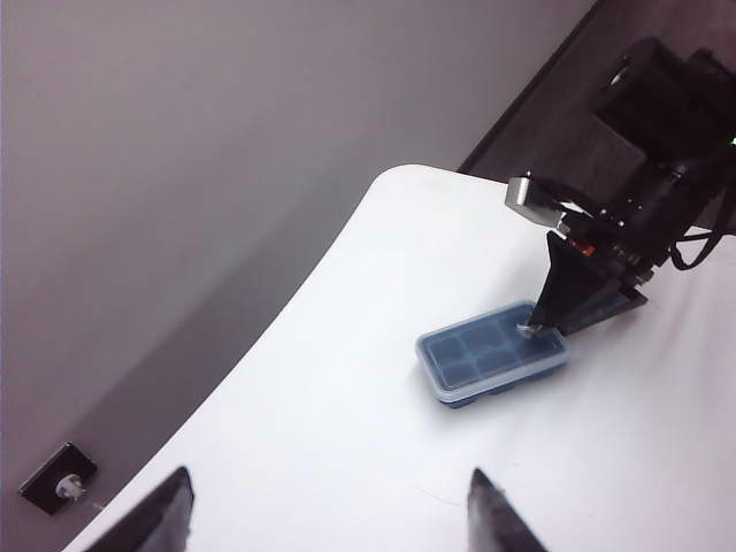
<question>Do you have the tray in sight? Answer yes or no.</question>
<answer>yes</answer>
